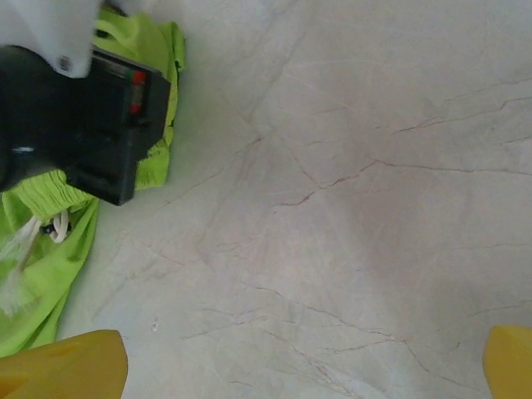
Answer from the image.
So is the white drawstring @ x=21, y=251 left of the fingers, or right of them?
left
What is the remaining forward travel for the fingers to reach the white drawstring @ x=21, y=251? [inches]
9.9
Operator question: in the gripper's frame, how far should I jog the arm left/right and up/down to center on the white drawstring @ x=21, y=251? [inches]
10.9 to the left, then 5.5 down
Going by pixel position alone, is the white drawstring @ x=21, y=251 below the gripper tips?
no
